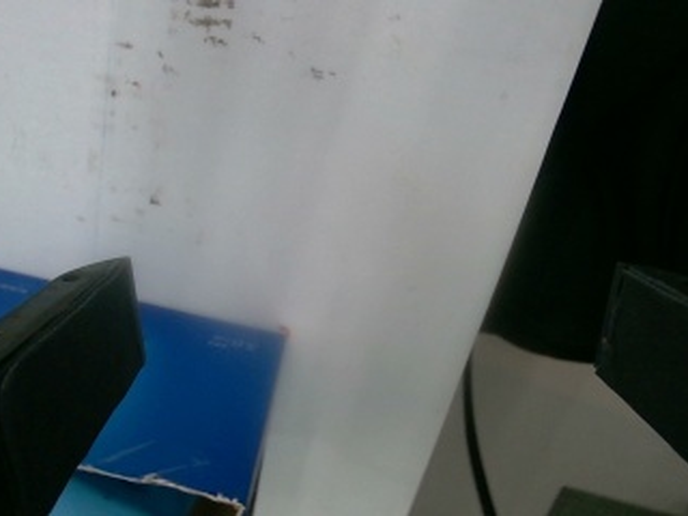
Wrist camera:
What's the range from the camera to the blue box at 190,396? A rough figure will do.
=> That's 11 inches.
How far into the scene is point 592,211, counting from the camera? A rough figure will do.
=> The depth is 18 inches.
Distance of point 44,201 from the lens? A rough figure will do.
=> Around 13 inches.
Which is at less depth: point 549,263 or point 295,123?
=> Pretty sure it's point 295,123.
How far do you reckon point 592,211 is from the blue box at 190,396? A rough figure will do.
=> It comes to 16 inches.
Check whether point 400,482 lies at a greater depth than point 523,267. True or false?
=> False
